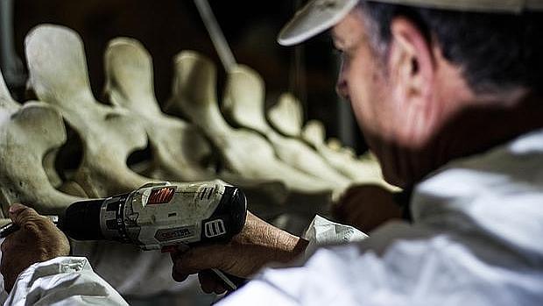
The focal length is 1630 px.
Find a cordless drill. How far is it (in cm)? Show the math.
Pixel: (162, 217)
Opposite edges: (60, 220), (246, 215)
Apparent size = √((246 − 60)² + (220 − 215)²) = 186 px
Actual size ≈ 20.0 cm
Distance from the camera = focal length × actual size ÷ apparent size = 1630 × 20.0 ÷ 186 = 175.3 cm
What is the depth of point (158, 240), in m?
1.769
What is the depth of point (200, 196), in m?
1.744
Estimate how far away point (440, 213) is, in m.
1.507
